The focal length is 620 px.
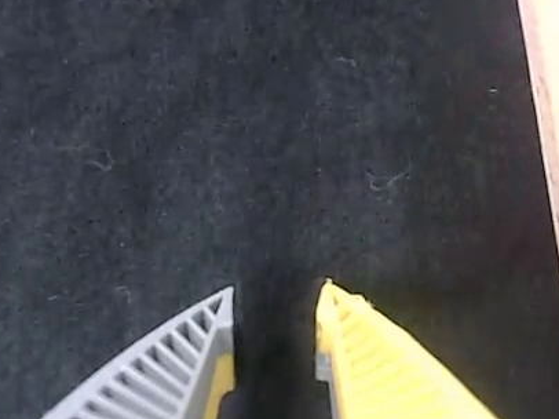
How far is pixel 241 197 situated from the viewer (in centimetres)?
14.3

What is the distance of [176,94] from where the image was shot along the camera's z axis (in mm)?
146

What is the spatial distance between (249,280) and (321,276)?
16 mm

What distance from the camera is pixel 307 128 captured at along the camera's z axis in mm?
143

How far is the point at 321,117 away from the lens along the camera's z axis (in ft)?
0.470

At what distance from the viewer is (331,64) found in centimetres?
14.4

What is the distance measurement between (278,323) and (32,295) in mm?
57

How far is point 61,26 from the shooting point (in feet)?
0.490

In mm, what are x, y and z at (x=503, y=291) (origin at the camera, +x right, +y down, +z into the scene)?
(48, 18, 137)

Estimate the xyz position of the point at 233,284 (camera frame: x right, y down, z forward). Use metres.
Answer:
(-0.010, 0.017, 0.141)

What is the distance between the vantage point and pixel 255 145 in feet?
0.471

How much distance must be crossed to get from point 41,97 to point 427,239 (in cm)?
9.5

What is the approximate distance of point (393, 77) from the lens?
5.64 inches

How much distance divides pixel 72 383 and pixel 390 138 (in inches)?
3.55

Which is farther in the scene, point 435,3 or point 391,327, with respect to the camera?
point 435,3

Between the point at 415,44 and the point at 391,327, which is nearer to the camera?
the point at 391,327

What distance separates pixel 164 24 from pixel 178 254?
5.5 centimetres

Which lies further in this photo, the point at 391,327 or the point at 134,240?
the point at 134,240

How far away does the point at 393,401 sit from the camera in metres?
0.095

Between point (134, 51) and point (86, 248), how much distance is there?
48 millimetres

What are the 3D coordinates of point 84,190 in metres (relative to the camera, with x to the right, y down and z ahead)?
(-0.045, -0.004, 0.145)
